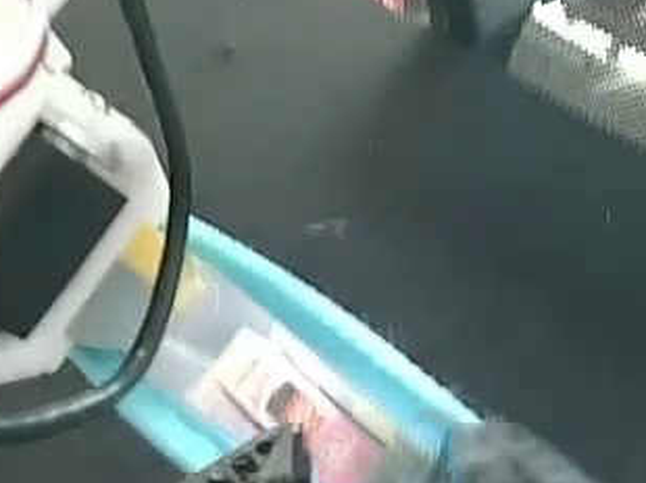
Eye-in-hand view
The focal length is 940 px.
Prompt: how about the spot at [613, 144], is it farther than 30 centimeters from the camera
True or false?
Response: true

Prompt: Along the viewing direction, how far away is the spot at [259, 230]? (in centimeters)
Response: 44.4 centimeters

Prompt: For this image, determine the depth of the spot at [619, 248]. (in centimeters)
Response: 44.5 centimeters

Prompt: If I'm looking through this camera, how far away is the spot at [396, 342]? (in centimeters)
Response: 39.7 centimeters

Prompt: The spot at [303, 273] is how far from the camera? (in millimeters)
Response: 424 millimeters

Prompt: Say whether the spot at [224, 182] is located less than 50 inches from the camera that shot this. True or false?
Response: true

